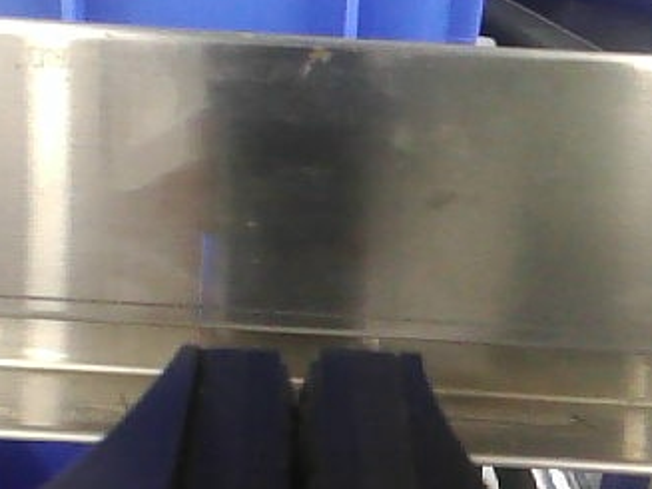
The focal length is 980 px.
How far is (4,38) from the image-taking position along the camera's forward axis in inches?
7.43

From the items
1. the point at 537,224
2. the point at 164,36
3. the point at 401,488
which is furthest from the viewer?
the point at 537,224

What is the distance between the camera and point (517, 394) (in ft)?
0.80

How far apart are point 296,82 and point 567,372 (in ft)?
0.30

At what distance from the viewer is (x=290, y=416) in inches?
4.03

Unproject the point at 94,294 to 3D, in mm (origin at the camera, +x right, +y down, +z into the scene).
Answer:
(-54, 12, 230)

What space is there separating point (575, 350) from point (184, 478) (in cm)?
14.0

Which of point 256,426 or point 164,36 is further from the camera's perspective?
point 164,36

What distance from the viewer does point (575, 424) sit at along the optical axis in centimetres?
24.8

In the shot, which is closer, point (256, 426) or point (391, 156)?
point (256, 426)

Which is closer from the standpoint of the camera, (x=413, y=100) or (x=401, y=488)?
(x=401, y=488)

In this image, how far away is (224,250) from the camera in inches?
8.94

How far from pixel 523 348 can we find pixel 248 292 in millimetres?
63

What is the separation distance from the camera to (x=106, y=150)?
21.3 cm

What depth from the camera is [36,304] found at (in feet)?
0.74

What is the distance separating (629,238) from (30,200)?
0.14 metres

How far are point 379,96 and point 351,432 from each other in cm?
12.3

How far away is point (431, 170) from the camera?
0.21 m

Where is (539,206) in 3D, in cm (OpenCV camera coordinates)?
(4.7, -0.9, 22.2)

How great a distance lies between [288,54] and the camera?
0.20 meters

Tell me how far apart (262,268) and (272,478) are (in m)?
0.14

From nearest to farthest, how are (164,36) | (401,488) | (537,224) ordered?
(401,488), (164,36), (537,224)

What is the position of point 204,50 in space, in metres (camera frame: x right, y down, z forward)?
(-0.024, -0.038, 0.189)
